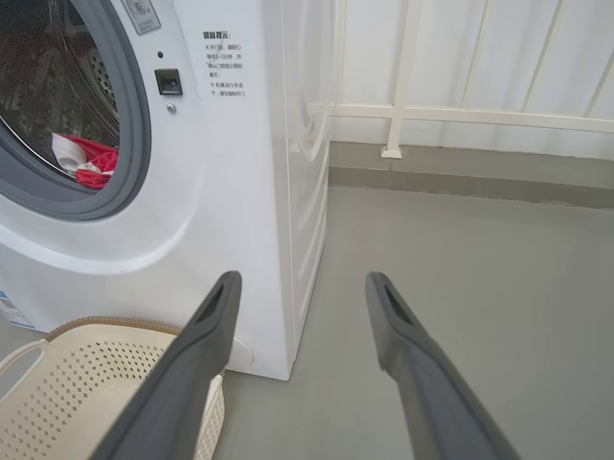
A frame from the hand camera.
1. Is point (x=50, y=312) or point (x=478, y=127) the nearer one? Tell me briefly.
Checking point (x=50, y=312) against point (x=478, y=127), the one with less depth is point (x=50, y=312).
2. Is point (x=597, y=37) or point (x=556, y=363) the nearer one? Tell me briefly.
Checking point (x=597, y=37) against point (x=556, y=363), the one with less depth is point (x=556, y=363).
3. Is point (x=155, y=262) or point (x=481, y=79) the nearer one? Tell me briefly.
Checking point (x=155, y=262) against point (x=481, y=79), the one with less depth is point (x=155, y=262).
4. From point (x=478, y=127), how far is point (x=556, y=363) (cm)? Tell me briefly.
Measured in 3D, the distance from point (x=478, y=127) to point (x=556, y=363) is 86.2 centimeters.
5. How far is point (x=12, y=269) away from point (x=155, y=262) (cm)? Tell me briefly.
distance from point (x=12, y=269) to point (x=155, y=262) is roughly 28.3 centimeters
